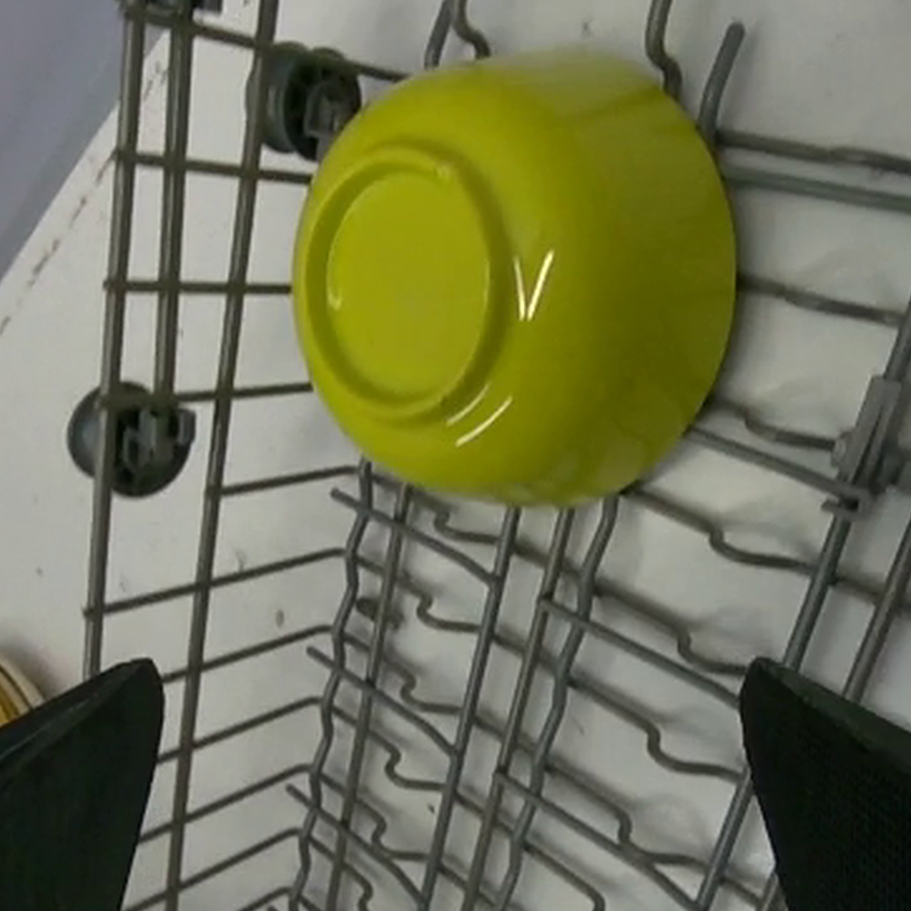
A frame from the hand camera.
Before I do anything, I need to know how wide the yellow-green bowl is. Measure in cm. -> roughly 9.7 cm
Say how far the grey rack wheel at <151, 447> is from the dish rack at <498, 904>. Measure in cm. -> roughly 17.1 cm
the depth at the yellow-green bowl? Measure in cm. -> roughly 18.8 cm
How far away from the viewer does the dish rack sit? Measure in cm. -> roughly 30.3 cm
